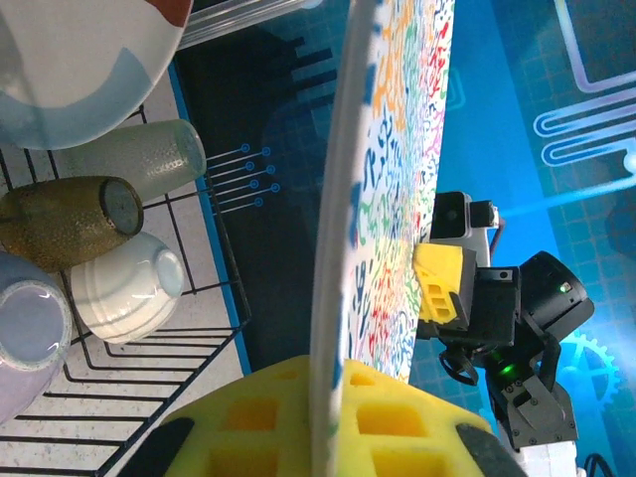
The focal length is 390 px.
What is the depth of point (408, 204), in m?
0.194
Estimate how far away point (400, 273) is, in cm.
20.3
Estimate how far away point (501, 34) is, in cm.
68.6
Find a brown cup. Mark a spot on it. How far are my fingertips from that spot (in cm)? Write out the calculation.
Where the fingertips would meet: at (323, 380), depth ≈ 9.3 cm
Brown cup: at (70, 220), depth ≈ 28.0 cm
Ahead = object depth - fingertip depth = 28.0 - 9.3 = 18.7 cm
Right of the fingertips ≈ -18.2 cm
Down from the fingertips ≈ -4.7 cm
Total distance = sqrt(ahead^2 + right^2 + down^2) = sqrt(18.7^2 + (-18.2)^2 + (-4.7)^2) = 26.5 cm
